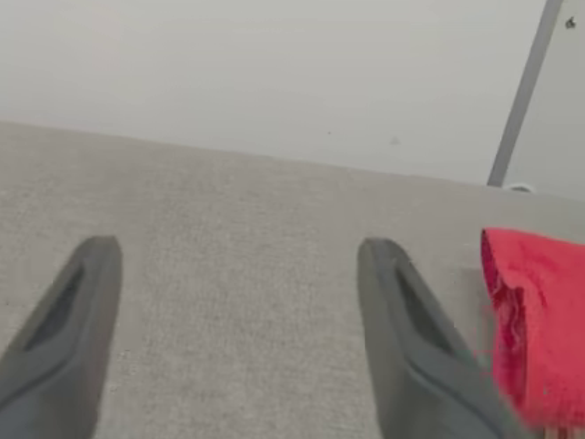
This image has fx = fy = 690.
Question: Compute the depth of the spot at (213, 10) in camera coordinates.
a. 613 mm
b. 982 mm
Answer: a. 613 mm

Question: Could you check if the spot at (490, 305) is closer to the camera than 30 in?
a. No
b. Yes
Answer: b. Yes

